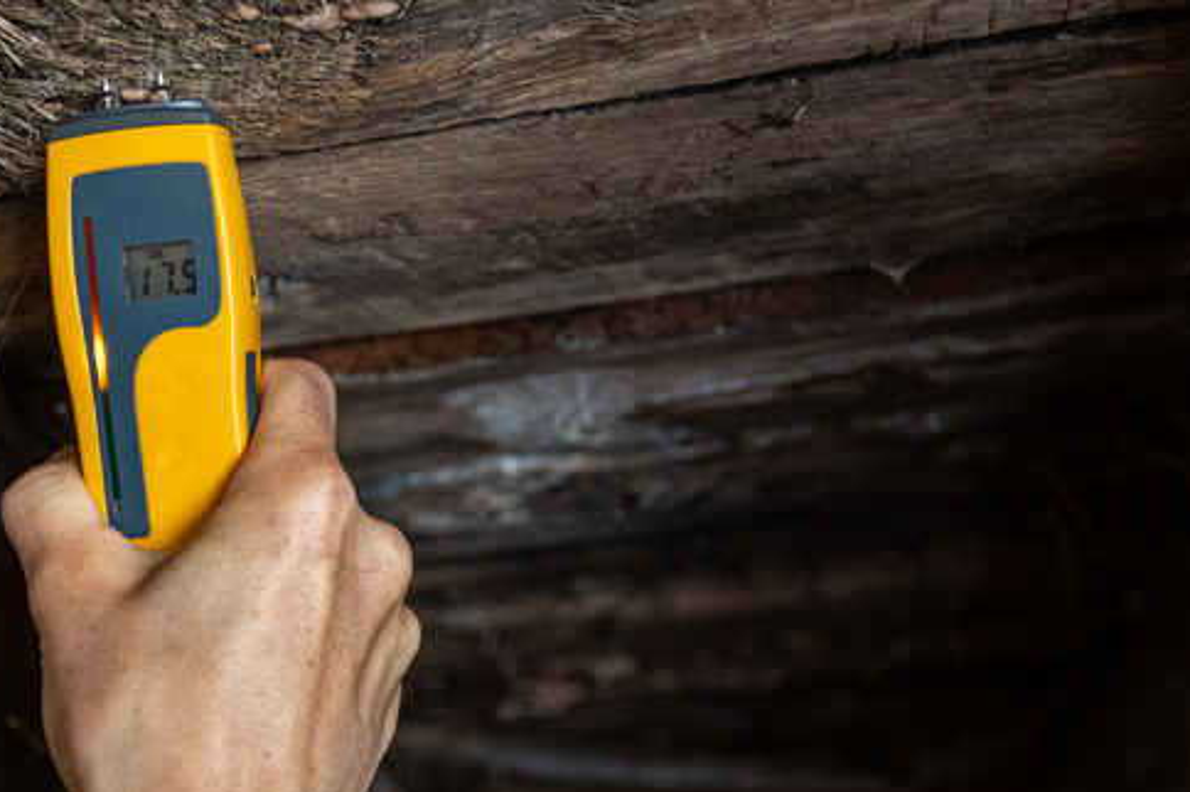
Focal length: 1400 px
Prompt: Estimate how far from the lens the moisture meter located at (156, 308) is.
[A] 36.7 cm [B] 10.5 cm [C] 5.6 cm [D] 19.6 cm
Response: A

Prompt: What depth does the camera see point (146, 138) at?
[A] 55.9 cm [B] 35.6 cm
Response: B

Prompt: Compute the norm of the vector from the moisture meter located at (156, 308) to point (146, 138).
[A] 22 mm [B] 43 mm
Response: B

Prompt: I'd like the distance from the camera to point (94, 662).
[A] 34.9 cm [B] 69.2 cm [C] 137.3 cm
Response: A

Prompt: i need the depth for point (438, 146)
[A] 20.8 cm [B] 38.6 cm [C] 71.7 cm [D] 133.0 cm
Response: B

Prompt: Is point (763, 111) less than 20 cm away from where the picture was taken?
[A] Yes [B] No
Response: B

